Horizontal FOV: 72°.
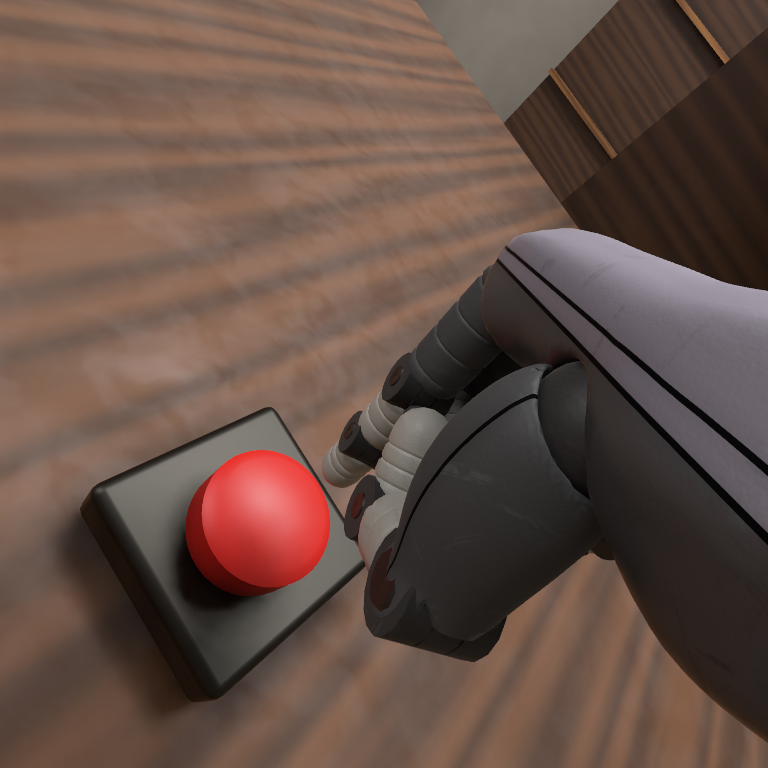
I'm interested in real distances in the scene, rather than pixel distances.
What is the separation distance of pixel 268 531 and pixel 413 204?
366 mm

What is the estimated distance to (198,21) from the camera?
1.359ft

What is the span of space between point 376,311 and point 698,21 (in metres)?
2.481

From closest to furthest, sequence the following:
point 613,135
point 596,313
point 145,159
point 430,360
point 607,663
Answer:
1. point 596,313
2. point 430,360
3. point 145,159
4. point 607,663
5. point 613,135

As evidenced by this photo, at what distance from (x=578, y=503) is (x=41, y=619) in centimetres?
19.9

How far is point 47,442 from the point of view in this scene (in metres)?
0.215

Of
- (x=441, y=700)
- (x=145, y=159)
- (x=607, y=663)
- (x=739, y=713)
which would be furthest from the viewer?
(x=607, y=663)

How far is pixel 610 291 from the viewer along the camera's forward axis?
0.079m

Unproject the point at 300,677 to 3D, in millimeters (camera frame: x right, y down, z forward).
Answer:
(-37, 128, 231)

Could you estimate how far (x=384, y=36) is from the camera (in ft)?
2.057

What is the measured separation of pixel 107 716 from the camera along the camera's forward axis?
18.6 cm

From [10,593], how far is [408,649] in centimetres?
17.7

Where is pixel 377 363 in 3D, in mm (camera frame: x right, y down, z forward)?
(-4, -14, 355)

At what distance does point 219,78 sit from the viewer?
0.396 meters

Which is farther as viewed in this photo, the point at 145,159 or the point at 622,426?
the point at 145,159

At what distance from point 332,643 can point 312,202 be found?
297 millimetres

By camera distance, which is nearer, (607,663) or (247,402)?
(247,402)

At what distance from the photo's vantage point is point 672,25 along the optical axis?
2.136 meters

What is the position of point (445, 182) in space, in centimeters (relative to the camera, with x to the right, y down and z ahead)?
(6.3, -20.7, 54.3)

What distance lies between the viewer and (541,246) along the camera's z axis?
105mm

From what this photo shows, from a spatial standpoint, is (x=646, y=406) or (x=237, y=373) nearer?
(x=646, y=406)

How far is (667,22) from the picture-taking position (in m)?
2.143

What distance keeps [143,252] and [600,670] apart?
380 mm
